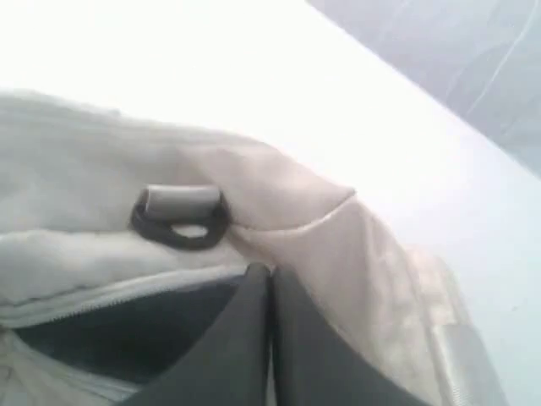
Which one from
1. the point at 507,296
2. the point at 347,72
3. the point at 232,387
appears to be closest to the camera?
the point at 232,387

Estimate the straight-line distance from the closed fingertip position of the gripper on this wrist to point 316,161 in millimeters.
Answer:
294

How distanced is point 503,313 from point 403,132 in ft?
0.65

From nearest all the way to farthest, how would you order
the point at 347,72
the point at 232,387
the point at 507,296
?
the point at 232,387
the point at 507,296
the point at 347,72

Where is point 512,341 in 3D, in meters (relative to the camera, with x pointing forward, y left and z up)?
(0.331, -0.191, -0.123)

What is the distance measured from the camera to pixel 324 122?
17.17 inches

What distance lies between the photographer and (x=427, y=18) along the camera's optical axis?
501mm

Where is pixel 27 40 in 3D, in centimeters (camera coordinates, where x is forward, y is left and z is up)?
(43.6, 25.1, 15.0)

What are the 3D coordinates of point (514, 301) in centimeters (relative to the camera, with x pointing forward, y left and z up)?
(35.2, -20.4, -9.7)

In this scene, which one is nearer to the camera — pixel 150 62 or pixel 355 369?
pixel 355 369

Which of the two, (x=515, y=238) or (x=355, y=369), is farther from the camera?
(x=515, y=238)

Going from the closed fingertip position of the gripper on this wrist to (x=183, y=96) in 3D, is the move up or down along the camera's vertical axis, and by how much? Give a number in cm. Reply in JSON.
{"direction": "up", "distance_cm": 12.3}

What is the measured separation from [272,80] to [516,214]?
280mm

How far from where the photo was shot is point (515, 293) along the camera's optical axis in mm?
356

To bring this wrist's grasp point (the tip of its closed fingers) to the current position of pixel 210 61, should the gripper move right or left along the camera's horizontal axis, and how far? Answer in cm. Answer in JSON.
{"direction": "left", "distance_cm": 6.4}

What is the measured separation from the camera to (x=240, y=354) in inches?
2.90

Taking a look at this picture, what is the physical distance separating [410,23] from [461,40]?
0.07 m

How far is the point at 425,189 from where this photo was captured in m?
0.41

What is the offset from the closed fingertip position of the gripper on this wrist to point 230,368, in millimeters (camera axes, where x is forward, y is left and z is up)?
(-51, 6, 2)

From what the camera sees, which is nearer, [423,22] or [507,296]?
[507,296]

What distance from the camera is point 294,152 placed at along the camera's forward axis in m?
0.41

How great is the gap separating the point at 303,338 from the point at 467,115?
1.705 ft

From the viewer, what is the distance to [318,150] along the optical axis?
0.41 metres

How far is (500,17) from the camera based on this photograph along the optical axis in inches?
17.32

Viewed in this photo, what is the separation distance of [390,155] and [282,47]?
183mm

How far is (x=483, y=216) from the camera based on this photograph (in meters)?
0.40
